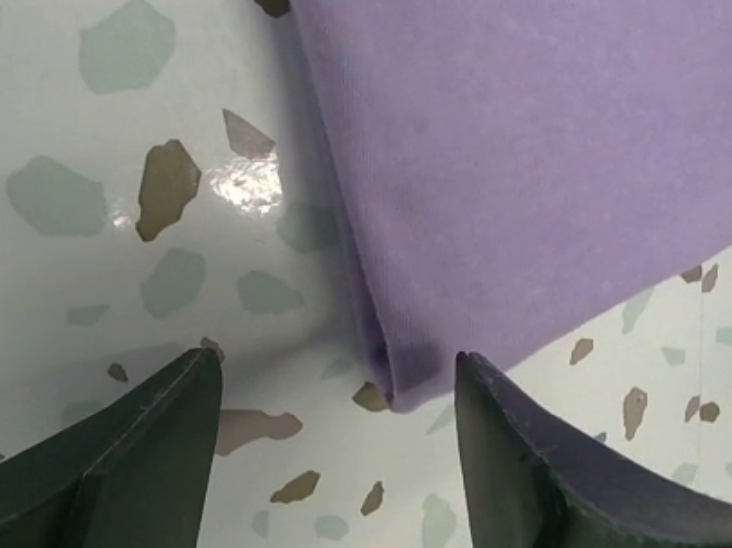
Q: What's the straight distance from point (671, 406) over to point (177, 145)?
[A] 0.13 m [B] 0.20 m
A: [B] 0.20 m
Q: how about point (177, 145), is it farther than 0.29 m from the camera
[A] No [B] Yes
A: [A] No
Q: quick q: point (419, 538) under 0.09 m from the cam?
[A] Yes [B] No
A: [B] No
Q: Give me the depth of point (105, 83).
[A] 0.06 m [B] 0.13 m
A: [B] 0.13 m
